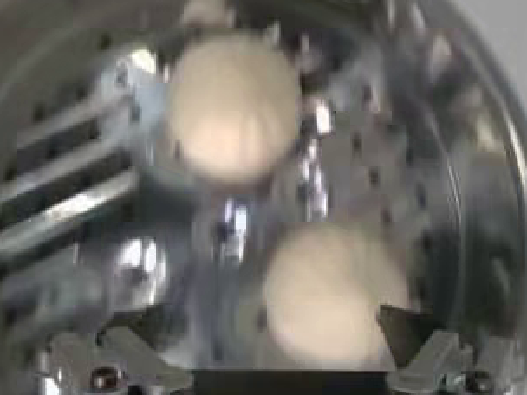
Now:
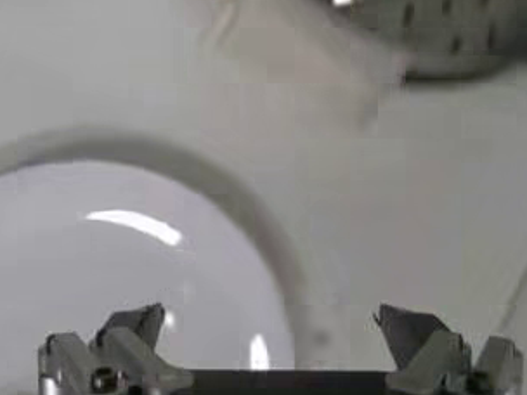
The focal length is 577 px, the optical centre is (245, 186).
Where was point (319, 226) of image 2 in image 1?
out of view
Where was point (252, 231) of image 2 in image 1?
out of view
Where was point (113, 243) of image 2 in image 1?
out of view
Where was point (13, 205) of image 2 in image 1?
out of view
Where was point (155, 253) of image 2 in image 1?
out of view
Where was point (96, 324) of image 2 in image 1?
out of view
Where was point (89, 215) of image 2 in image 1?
out of view
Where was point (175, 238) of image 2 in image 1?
out of view
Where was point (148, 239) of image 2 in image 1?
out of view
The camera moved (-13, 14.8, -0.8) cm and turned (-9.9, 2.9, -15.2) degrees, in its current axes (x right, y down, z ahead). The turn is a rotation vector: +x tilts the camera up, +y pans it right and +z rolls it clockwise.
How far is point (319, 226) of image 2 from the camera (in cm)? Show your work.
In image 1: out of view, so can't triangulate
Estimated depth ≈ 48.2 cm
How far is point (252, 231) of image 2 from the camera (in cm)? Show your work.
In image 1: out of view, so can't triangulate
Estimated depth ≈ 47.1 cm
